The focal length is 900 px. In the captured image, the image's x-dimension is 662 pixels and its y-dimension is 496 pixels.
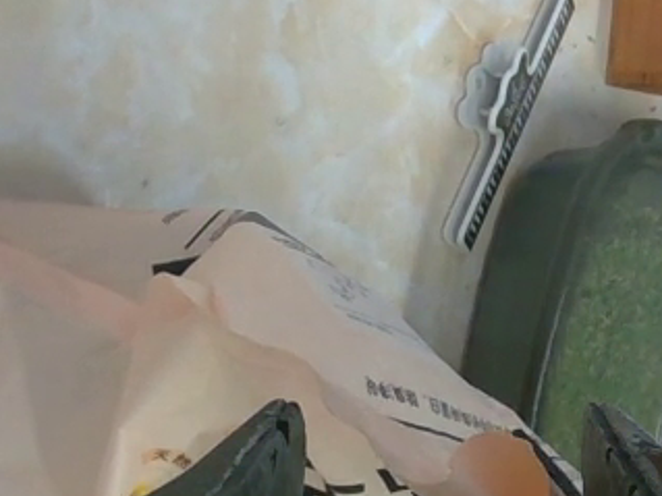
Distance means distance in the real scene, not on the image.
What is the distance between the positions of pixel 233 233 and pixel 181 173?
0.133 m

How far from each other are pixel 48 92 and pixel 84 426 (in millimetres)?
138

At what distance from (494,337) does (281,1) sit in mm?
186

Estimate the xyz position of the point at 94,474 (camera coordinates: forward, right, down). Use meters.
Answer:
(0.215, -0.055, 0.053)

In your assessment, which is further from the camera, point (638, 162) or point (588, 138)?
point (588, 138)

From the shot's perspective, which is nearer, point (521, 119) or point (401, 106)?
point (401, 106)

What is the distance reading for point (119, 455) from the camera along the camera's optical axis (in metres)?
0.211

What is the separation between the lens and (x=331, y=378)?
0.180 m

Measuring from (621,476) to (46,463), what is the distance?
0.156 meters

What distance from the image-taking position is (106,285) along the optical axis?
0.223 m

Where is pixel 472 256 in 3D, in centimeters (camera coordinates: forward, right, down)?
(45.4, 7.3, 0.4)

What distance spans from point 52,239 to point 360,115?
18.5 centimetres

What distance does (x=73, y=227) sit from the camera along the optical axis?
248 millimetres

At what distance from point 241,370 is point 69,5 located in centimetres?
16.8

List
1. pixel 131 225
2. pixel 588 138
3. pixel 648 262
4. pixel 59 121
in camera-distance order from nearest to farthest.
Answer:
pixel 131 225 → pixel 59 121 → pixel 648 262 → pixel 588 138

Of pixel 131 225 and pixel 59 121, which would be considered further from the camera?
pixel 59 121

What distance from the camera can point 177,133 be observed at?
343 mm

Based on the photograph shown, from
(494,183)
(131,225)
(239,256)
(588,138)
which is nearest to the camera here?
(239,256)

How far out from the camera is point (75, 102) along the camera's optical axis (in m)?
0.319

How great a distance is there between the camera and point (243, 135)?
0.362m

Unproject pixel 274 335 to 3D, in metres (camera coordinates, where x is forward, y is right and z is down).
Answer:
(0.193, -0.011, 0.019)

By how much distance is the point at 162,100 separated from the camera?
0.339m

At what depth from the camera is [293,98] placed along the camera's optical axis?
1.228ft
